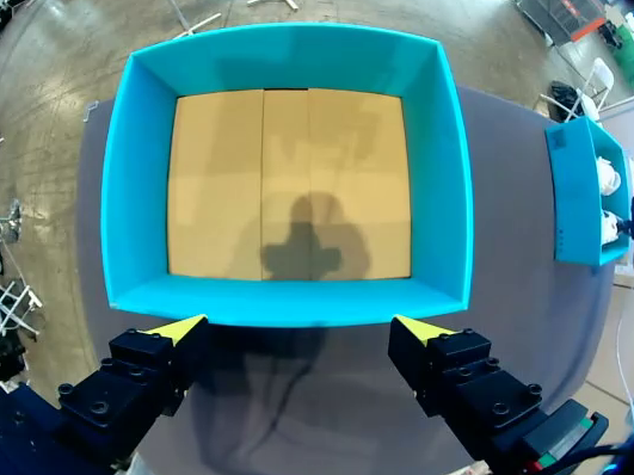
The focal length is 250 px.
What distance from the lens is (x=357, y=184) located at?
0.339 m

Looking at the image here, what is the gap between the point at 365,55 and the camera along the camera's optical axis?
24.3 centimetres

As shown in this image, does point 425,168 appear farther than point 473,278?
No

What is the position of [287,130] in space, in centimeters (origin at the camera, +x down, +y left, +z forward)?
(-14.9, 4.0, 32.8)

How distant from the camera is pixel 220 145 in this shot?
1.060ft

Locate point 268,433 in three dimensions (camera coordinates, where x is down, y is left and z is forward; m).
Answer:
(0.365, 0.082, 0.357)

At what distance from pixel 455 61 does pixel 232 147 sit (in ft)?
5.393

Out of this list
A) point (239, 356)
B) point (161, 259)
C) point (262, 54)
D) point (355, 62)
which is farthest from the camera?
point (239, 356)

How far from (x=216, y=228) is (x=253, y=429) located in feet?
1.205

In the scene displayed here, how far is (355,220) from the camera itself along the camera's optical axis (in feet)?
1.119

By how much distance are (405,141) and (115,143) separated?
1.252 feet

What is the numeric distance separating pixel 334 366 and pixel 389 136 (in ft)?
1.168

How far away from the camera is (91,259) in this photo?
0.320m

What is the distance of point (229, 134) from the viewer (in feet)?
1.060

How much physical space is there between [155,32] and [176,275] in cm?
177.3

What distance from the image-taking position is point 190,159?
1.053 feet

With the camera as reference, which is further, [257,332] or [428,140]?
[257,332]

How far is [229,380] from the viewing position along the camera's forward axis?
34.6cm

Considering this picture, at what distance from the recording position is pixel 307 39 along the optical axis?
0.711ft

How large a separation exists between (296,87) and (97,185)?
1.260ft

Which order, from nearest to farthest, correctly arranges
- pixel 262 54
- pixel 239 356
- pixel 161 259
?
1. pixel 262 54
2. pixel 161 259
3. pixel 239 356

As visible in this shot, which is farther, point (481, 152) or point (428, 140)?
point (481, 152)

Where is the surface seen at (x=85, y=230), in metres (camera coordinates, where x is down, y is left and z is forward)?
(-0.005, 0.421, 0.317)
